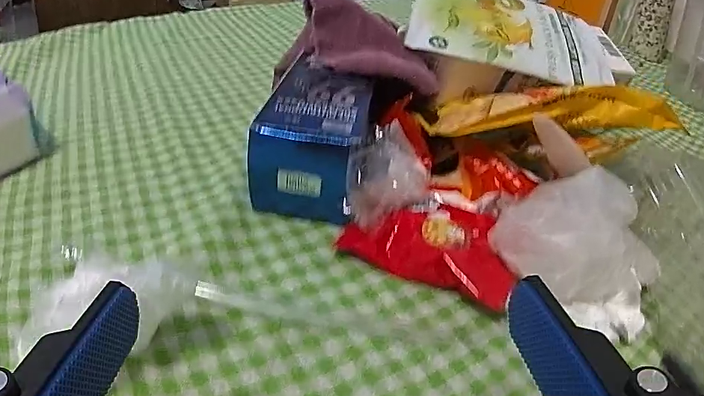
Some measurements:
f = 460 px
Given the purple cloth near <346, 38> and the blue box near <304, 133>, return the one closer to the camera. the blue box
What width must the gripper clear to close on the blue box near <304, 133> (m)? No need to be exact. about 0.05 metres
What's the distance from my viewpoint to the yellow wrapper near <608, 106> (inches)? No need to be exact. about 11 inches
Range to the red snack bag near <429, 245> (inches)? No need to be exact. about 9 inches
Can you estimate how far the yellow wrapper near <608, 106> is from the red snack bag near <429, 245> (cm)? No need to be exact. about 17 centimetres
